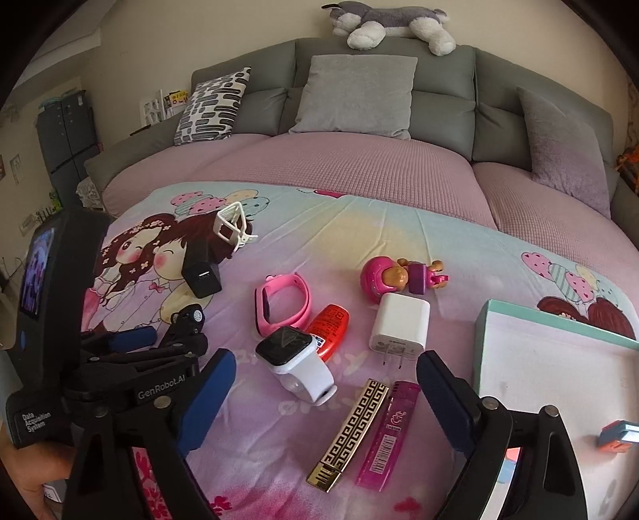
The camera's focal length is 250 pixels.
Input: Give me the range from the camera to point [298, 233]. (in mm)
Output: About 293mm
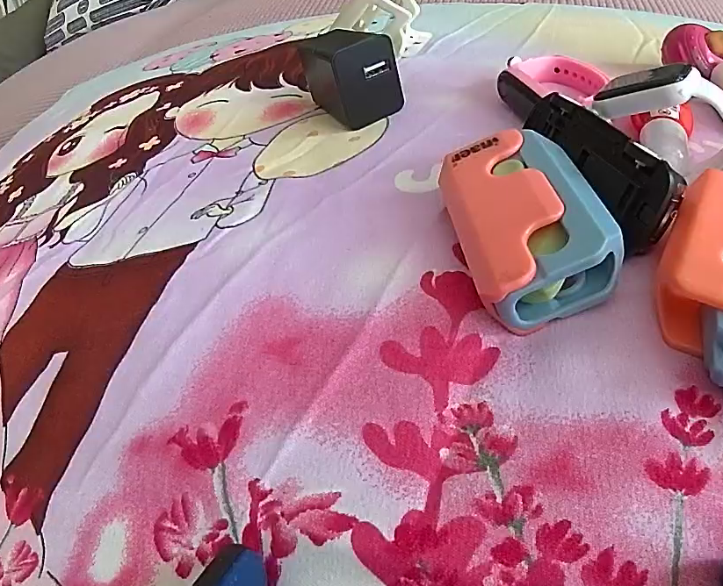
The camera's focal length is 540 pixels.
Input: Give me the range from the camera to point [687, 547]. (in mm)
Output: About 86mm
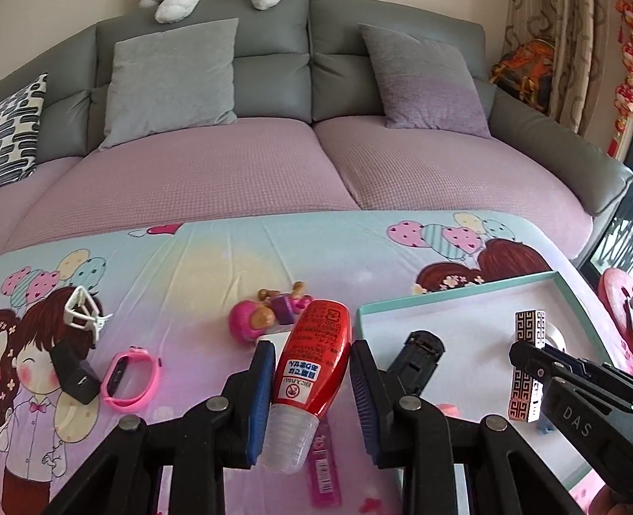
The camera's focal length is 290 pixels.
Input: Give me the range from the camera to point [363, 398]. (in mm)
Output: About 92mm
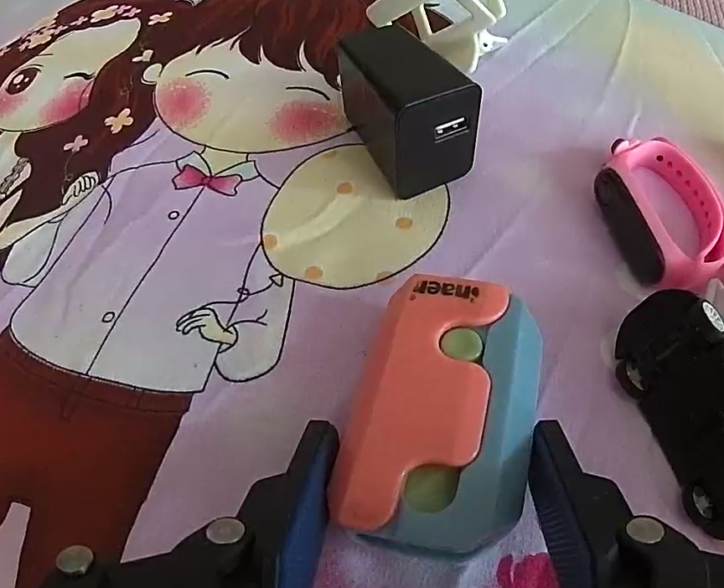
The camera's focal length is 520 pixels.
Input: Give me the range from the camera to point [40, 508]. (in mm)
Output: About 118mm
